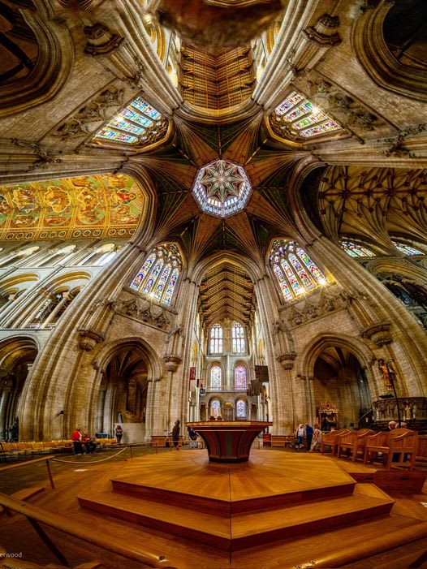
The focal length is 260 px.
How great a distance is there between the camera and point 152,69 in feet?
35.3

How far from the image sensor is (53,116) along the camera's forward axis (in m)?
8.88

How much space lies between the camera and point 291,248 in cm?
1975

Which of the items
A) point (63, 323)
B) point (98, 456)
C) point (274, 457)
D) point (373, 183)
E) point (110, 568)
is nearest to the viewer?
point (110, 568)

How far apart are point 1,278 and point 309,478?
64.2 feet

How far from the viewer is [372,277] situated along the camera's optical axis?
46.2 ft

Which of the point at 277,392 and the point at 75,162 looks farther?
the point at 277,392

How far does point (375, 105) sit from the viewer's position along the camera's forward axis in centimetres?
901

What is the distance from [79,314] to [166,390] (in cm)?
690

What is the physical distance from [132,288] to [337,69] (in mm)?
14821

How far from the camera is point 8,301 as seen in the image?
15.7m

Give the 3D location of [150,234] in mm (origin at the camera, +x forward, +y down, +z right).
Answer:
(18594, -3581, -4550)

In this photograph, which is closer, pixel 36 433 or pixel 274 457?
pixel 274 457

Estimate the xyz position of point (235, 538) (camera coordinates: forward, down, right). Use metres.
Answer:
(1.85, 1.83, 0.15)

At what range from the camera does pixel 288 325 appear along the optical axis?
17469mm

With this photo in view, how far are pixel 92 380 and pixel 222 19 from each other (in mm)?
14581

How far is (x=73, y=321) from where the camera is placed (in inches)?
520

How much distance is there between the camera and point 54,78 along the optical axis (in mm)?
8109

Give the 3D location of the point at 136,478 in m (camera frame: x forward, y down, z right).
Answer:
(3.14, 2.37, -0.94)

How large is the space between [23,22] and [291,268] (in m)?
17.5

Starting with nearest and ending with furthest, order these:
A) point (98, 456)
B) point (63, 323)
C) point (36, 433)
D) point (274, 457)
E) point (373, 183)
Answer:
1. point (274, 457)
2. point (98, 456)
3. point (36, 433)
4. point (63, 323)
5. point (373, 183)

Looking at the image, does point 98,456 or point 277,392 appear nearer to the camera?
point 98,456

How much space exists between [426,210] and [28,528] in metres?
25.0
